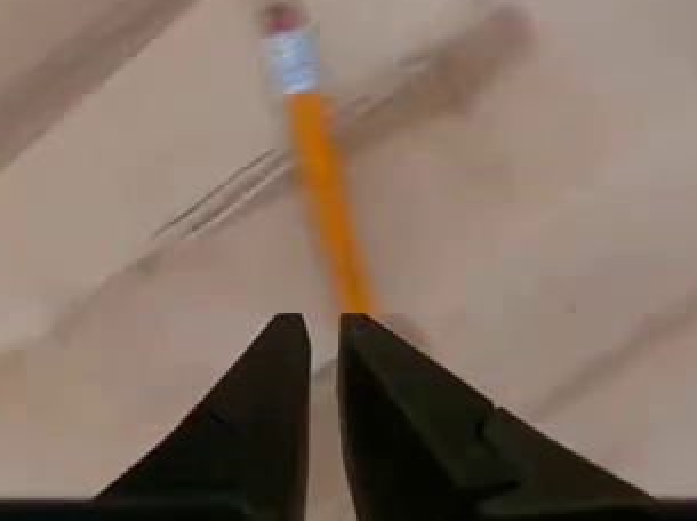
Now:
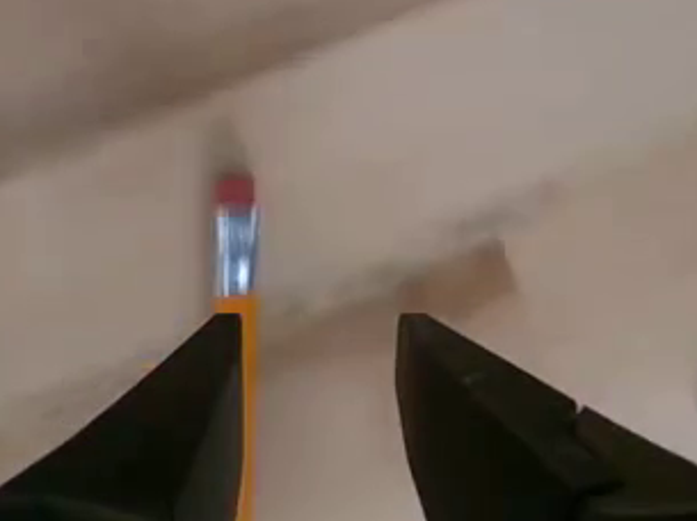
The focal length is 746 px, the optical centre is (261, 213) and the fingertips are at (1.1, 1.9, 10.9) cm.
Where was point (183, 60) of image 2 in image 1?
out of view
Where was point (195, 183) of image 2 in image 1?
[252, 24]
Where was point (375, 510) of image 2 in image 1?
[469, 265]
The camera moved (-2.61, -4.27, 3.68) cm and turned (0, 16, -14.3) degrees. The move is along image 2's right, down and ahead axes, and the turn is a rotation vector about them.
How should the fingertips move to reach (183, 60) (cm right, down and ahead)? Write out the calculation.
In image 1: out of view, so can't triangulate
Depth by eye: about 12.4 cm
Right of the camera = (x - centre x) * depth / focal length = (183 - 261) * 12.4 / 746 = -1.3 cm
Down from the camera = (y - centre y) * depth / focal length = (60 - 213) * 12.4 / 746 = -2.5 cm
From the fingertips = (right, down, depth) - fingertips = (-1.3, -2.5, 12.4) - (1.1, 1.9, 10.9) = (-2.4, -4.4, 1.5) cm
Between the fingers? no
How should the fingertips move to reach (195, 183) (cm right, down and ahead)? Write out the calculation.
In image 1: (252, 24)
Lens distortion: small
Corrected for the turn = (252, 24) rotated by (0, -16, 14.3) degrees = (90, -5)
Disparity in y = -5 - 183 = -188 px
Pixels from centre = -5 - 213 = -218 px
Depth = (focal length * move down - pixels from centre * move ahead) / disparity = (746 * (-4.27) - (-218) * 3.68) / (-188) = (-3185.42 - (-802.24)) / (-188) = -2383.18 / (-188) = 12.7 cm
Right of the camera = (x - centre x) * depth / focal length = (195 - 261) * 12.7 / 746 = -1.1 cm
Down from the camera = (y - centre y) * depth / focal length = (183 - 213) * 12.7 / 746 = -0.5 cm
From the fingertips = (right, down, depth) - fingertips = (-1.1, -0.5, 12.7) - (1.1, 1.9, 10.9) = (-2.2, -2.4, 1.8) cm
Between the fingers? no
